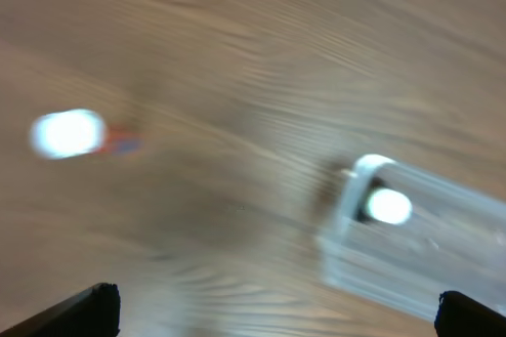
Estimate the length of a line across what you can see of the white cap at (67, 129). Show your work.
Real size ≈ 3.2 cm
Edges: (64, 112), (72, 155)
Apparent size = √((72 - 64)² + (155 - 112)²) = 44 px
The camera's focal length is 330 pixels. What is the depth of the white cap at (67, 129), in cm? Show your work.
Depth = focal length · real size / apparent size = 330 · 3.2 / 44 = 24.0 cm
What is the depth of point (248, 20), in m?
0.384
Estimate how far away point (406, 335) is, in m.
0.430
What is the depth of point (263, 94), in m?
0.392
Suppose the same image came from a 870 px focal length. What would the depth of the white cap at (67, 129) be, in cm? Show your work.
Depth = focal length · real size / apparent size = 870 · 3.2 / 44 = 63.3 cm
